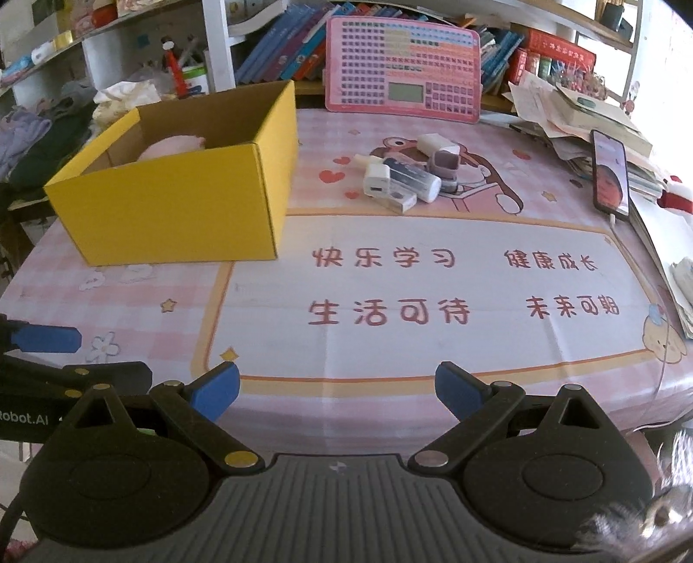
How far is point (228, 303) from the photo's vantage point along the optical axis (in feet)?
0.886

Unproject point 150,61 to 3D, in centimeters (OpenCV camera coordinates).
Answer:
(-51.1, -63.2, 62.5)

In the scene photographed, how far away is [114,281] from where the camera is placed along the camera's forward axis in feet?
0.953

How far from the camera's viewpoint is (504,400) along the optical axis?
0.080 meters

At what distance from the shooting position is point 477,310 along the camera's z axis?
262 mm

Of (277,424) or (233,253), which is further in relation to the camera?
(233,253)

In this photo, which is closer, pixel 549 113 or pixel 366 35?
pixel 549 113

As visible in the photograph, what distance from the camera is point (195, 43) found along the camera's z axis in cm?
57.0

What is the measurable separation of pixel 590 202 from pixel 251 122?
0.536 meters

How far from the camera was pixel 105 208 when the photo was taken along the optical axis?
246mm

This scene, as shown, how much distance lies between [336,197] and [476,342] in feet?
0.745

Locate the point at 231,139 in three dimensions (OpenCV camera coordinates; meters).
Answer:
(-0.144, -0.209, 0.405)

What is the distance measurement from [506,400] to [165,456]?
8.8cm

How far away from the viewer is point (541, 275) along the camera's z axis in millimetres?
289

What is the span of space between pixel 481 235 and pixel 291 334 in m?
0.229

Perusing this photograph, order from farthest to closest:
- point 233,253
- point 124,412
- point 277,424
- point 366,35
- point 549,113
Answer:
point 366,35, point 549,113, point 233,253, point 277,424, point 124,412

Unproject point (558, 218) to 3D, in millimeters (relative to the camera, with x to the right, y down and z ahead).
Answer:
(305, -95, 356)

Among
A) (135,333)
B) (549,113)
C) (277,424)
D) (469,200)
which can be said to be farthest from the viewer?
(549,113)

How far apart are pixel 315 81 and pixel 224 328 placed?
608mm

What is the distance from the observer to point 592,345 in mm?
232

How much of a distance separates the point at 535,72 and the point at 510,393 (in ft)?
2.884

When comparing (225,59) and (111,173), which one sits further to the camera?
(225,59)

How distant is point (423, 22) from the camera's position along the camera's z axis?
47.2cm
